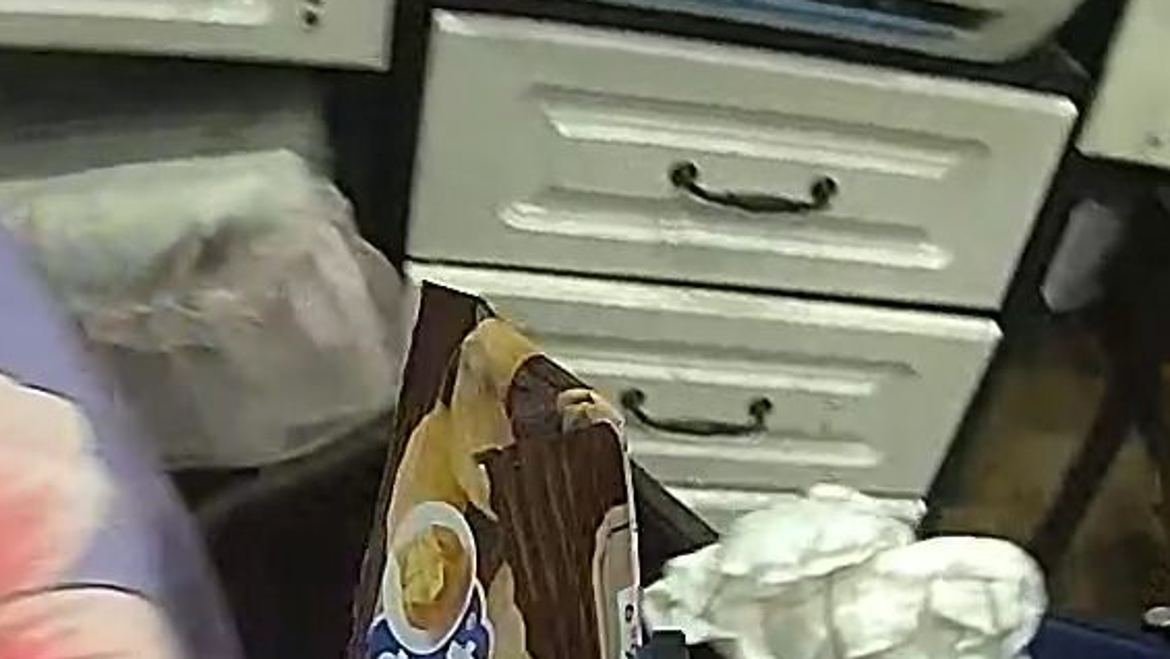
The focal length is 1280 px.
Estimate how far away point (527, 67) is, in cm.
75.2
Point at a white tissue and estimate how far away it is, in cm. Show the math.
Location: (812, 591)
Endpoints: (685, 555), (1031, 639)
Span in the image = √((1031 − 685)² + (639 − 555)²) = 356 px
Actual span ≈ 7.1 cm
Depth = focal length × actual span ÷ span in the image = 1280 × 7.1 ÷ 356 = 25.5 cm
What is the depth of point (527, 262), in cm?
83.9
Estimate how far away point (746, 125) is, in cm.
79.4
